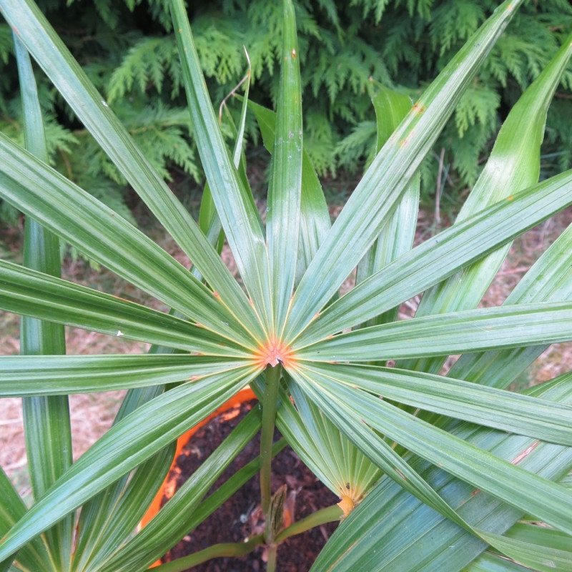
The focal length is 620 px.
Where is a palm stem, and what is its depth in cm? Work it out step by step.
Pixel: (267, 442)
Opposite edges: (266, 540), (270, 366)
Apparent size = √((270 - 266)² + (540 - 366)²) = 174 px
Actual size ≈ 12.8 cm
Depth = focal length × actual size / apparent size = 620 × 12.8 / 174 = 45.6 cm
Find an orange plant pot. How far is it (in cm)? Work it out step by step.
Pixel: (184, 442)
Opposite edges: (141, 525), (247, 386)
Apparent size = √((247 - 141)² + (525 - 386)²) = 175 px
Actual size ≈ 20.1 cm
Depth = focal length × actual size / apparent size = 620 × 20.1 / 175 = 71.2 cm
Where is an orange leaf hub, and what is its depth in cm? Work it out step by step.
Pixel: (274, 354)
Opposite edges: (254, 353), (293, 354)
Apparent size = √((293 - 254)² + (354 - 353)²) = 39 px
Actual size ≈ 2.7 cm
Depth = focal length × actual size / apparent size = 620 × 2.7 / 39 = 42.9 cm
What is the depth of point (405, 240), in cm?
45.6
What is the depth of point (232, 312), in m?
0.430
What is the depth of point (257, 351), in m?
0.431
